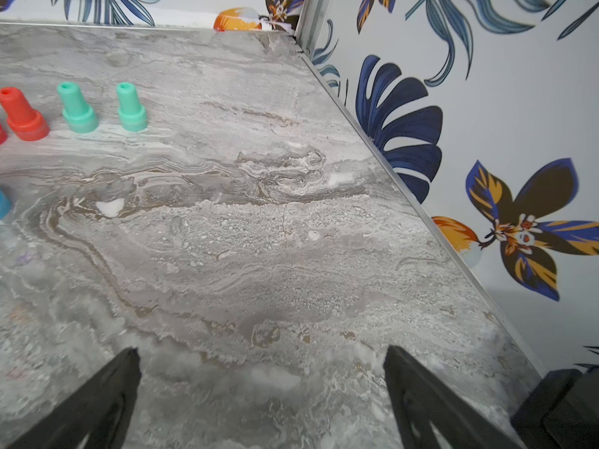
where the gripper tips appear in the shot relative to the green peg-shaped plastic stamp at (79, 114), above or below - below
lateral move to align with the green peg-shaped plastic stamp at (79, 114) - 7.0 inches to the left
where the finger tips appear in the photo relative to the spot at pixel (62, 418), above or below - above
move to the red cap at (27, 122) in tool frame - 8.4 inches to the left, then 2.3 inches up, then 6.8 inches forward
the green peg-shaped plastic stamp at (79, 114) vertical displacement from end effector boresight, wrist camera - 2.5 inches up
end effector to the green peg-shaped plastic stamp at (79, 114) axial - 7.5 inches
